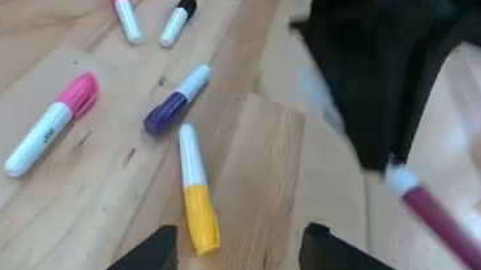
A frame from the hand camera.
A scan reads the image's pixels row by row starting from the bottom. Which does it reach first, the blue-capped marker at <164, 115> or the pink-capped marker at <124, 7>? -> The blue-capped marker
Assuming grippers parked at each side edge of the image and the closer one picks things up, will the left gripper pick up the pink-capped marker at <124, 7>? -> Yes
Suppose the lens faces north horizontally: is the blue-capped marker at <164, 115> more to the east or west of the image centre? -> West
